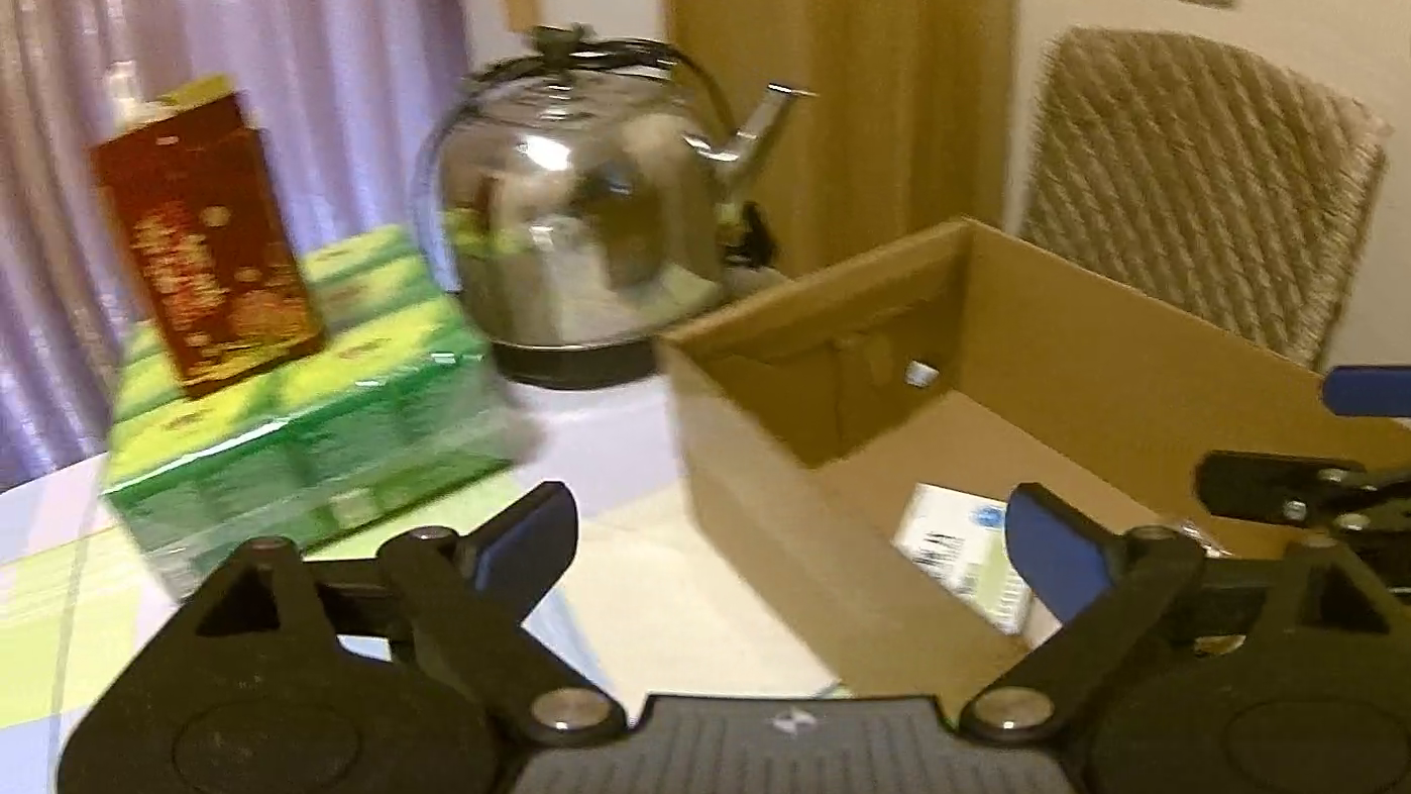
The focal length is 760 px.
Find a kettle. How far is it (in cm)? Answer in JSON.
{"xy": [585, 197], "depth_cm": 49.5}
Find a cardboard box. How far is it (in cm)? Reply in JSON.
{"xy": [950, 357], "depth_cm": 49.1}
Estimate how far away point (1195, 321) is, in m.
0.336
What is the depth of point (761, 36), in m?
0.688
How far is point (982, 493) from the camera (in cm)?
42.5
